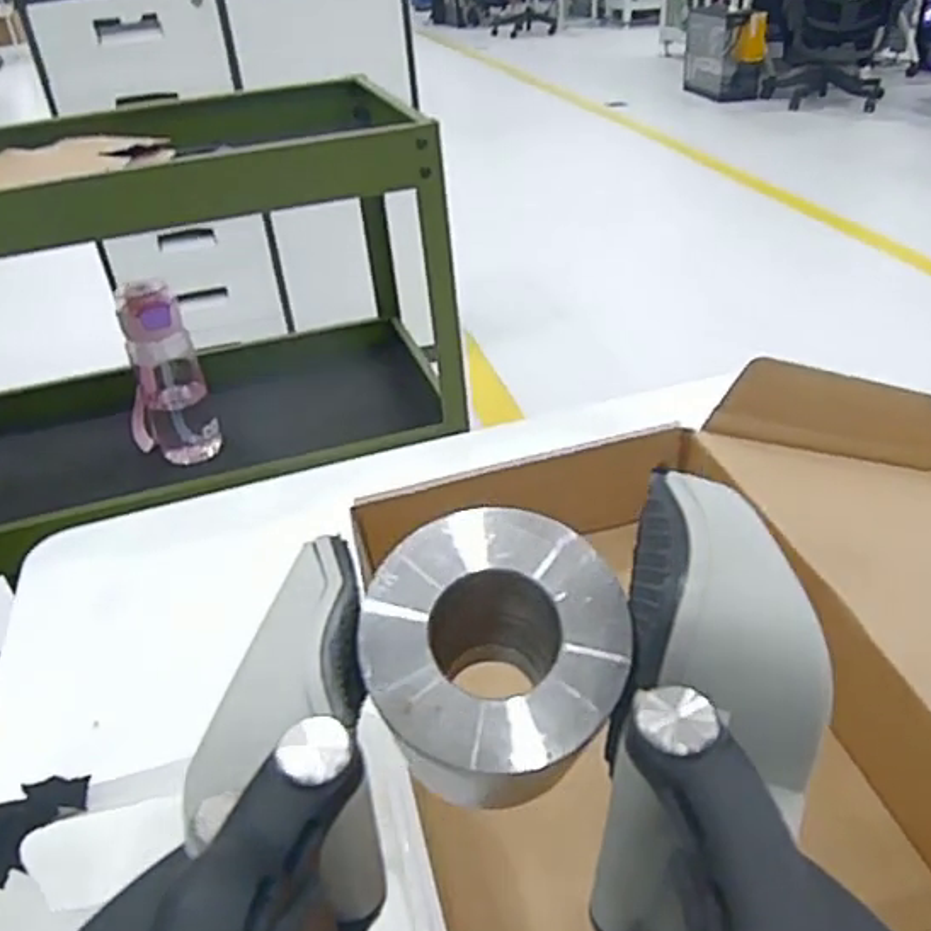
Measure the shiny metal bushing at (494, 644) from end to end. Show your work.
Actual span: about 3.8 cm
Edges: (399, 740), (591, 548)
Apparent span = sqrt((591 - 399)^2 + (740 - 548)^2) = 272 px
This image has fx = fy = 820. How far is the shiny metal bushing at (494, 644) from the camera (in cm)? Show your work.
Distance from the camera = focal length * actual span / apparent span = 820 * 3.8 / 272 = 11.5 cm
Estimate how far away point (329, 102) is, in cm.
99.1
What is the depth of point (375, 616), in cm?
11.4
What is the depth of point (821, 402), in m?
0.52
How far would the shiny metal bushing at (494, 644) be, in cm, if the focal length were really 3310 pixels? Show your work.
Distance from the camera = focal length * actual span / apparent span = 3310 * 3.8 / 272 = 46.2 cm
